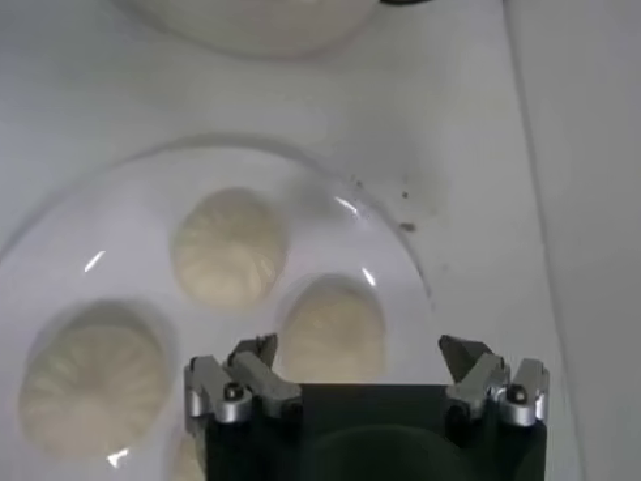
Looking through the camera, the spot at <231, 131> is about 13.5 inches away.
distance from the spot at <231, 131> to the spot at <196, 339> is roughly 6.3 inches
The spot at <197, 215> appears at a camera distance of 12.1 inches.
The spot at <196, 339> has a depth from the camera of 11.7 inches.
